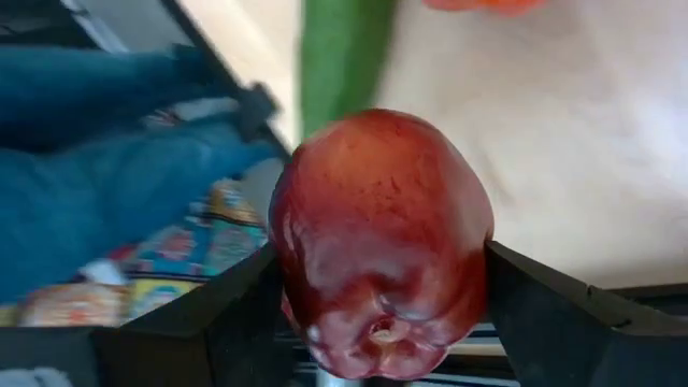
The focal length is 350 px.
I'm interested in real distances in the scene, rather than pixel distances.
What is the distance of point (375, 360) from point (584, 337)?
0.148 feet

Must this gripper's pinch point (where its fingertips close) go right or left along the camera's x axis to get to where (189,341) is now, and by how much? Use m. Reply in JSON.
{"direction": "left", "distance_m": 0.035}

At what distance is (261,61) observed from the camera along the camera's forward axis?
233 millimetres

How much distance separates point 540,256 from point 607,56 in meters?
0.11

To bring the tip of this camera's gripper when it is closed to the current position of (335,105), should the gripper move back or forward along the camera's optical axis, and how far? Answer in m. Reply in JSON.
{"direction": "forward", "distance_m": 0.069}

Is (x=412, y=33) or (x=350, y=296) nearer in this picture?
(x=350, y=296)

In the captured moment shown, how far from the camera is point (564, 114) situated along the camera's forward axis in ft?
0.49

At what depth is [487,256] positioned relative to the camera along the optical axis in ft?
0.32

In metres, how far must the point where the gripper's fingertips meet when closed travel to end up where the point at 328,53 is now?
0.10

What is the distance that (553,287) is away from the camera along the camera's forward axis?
0.237ft

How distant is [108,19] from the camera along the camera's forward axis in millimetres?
1799

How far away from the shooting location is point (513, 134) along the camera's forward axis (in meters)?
0.17

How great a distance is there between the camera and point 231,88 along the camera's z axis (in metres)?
0.26

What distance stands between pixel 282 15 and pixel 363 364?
194 millimetres

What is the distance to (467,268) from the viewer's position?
84 mm

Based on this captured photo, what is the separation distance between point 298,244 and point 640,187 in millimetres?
156

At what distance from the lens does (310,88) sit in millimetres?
182

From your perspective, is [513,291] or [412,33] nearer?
[513,291]

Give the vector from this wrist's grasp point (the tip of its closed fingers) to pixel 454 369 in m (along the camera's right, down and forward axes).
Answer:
(0.076, 0.119, 0.164)

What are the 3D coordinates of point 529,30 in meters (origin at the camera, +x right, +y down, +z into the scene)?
(0.076, -0.068, 0.141)

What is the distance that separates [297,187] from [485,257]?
0.06 m

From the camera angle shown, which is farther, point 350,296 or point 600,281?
point 600,281

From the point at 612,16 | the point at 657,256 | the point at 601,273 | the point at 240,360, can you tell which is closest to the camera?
the point at 240,360

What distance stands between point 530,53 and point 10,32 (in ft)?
7.28

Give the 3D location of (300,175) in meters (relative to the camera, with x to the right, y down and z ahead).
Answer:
(-0.012, -0.005, 0.092)

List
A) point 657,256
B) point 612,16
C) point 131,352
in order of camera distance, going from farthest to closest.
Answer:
point 657,256 > point 612,16 > point 131,352

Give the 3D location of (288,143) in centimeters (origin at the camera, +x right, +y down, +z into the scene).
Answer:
(-4.2, -3.9, 25.9)
